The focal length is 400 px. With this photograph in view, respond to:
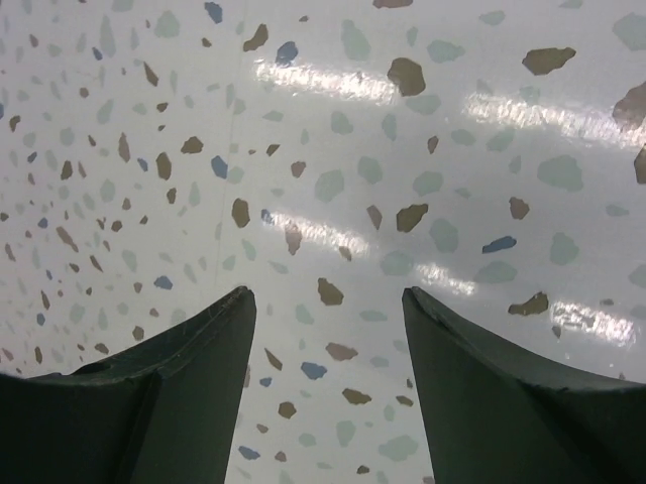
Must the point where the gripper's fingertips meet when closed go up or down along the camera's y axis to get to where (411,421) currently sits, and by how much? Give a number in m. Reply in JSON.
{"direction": "down", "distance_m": 0.086}

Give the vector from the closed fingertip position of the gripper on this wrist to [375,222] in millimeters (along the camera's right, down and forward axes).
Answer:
(26, -32, 70)

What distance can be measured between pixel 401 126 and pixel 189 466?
17.4cm

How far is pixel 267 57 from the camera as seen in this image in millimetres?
225

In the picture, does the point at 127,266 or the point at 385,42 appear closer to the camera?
the point at 385,42

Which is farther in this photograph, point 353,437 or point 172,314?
point 172,314

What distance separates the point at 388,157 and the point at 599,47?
3.93 inches

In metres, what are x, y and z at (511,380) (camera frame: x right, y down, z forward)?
(0.029, 0.021, 0.064)

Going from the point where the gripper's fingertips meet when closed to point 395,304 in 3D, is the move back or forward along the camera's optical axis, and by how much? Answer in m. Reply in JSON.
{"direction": "forward", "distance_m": 0.075}

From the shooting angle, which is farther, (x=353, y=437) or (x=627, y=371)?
(x=353, y=437)

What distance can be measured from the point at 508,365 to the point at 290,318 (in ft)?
0.635

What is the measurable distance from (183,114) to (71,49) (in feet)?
0.383

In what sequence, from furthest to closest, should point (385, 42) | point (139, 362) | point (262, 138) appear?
point (262, 138) → point (385, 42) → point (139, 362)

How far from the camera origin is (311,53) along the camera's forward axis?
0.702ft

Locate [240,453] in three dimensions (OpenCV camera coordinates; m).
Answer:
(-0.070, 0.160, 0.307)

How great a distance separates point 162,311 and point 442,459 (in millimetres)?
264

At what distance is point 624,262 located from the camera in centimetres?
17.4

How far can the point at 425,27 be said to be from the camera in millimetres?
188

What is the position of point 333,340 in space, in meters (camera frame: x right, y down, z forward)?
(0.002, 0.057, 0.247)

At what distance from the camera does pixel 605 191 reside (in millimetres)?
171

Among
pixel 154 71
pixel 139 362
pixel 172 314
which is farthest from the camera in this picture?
pixel 172 314

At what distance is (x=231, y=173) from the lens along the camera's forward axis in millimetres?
253

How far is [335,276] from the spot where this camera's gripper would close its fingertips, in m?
0.088

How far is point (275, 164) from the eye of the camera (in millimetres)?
238

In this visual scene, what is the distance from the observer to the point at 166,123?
0.876 ft

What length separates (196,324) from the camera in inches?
4.08

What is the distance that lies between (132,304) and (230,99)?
0.617ft
